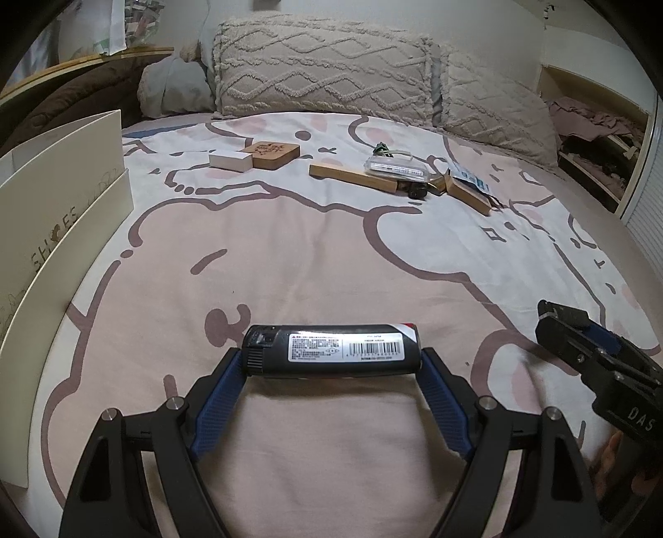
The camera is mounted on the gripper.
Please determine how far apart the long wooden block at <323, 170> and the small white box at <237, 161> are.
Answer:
Roughly 4.3 inches.
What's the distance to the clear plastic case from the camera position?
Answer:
Its depth is about 9.6 inches.
